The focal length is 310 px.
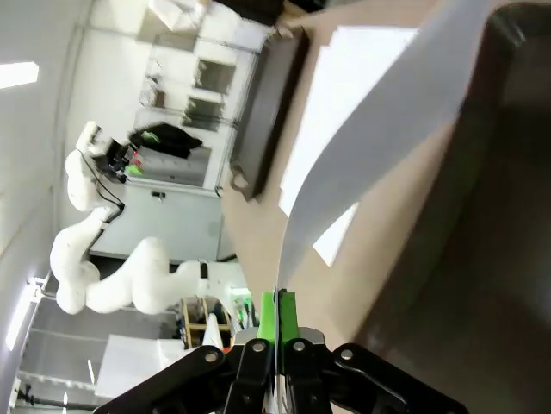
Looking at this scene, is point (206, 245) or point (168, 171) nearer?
point (168, 171)

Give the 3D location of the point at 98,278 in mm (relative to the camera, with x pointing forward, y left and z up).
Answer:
(980, 644, -220)

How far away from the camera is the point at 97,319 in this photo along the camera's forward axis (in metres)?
3.667

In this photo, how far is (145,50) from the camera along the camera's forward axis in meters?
3.609

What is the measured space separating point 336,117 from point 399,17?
0.170 metres

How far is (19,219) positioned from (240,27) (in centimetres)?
375.0

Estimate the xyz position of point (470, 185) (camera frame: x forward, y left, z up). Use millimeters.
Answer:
(210, -152, 24)

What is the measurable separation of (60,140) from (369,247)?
189.43 inches

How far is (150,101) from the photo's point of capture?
13.089 feet

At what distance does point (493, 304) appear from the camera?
17.6cm

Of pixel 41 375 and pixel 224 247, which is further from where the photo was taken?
pixel 224 247

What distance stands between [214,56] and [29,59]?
2534 mm

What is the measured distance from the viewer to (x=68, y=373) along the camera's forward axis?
2.587 metres

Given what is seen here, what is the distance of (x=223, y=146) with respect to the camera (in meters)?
4.667

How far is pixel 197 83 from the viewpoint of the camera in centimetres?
407.7

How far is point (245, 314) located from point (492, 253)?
33.64 inches

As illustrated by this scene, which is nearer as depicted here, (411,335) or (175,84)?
(411,335)

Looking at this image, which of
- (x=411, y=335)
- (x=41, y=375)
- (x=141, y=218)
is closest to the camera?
(x=411, y=335)

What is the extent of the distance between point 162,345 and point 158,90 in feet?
12.277

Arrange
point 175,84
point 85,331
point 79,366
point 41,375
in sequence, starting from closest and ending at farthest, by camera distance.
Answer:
1. point 41,375
2. point 79,366
3. point 85,331
4. point 175,84

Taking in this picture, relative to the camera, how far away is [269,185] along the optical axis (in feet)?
2.059

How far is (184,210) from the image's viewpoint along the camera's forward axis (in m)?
5.028

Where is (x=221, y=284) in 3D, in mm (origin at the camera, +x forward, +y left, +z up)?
(942, 172, -208)
